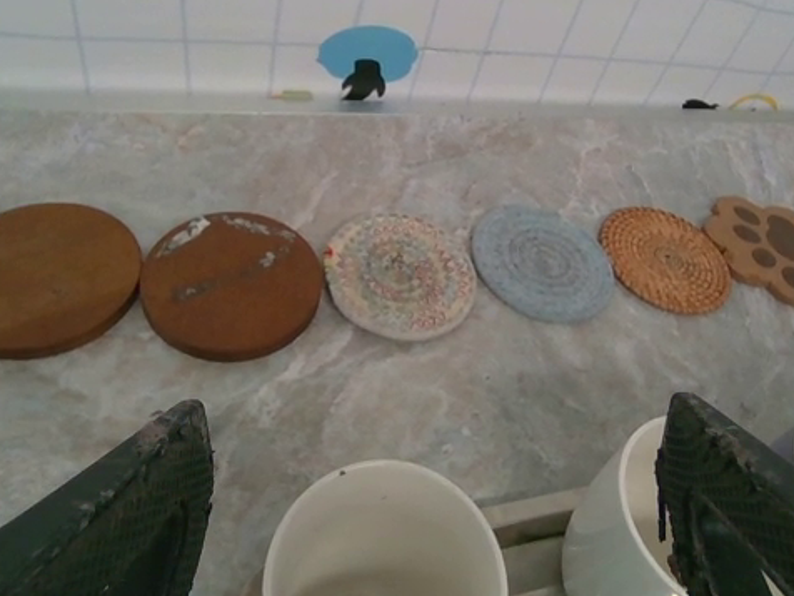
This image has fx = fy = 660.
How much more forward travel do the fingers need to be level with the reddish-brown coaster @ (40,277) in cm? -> 24.3
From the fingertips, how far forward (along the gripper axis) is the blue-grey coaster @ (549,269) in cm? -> 33.2
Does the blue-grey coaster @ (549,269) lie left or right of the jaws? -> right
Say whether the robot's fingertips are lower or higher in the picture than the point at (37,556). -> higher
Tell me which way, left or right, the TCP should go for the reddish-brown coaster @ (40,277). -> left
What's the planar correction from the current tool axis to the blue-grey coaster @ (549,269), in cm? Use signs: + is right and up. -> (8.6, -18.6)
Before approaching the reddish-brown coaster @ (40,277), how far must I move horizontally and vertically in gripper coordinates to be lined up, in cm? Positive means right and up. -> (-22.6, -13.6)
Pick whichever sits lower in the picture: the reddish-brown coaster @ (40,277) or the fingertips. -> the fingertips
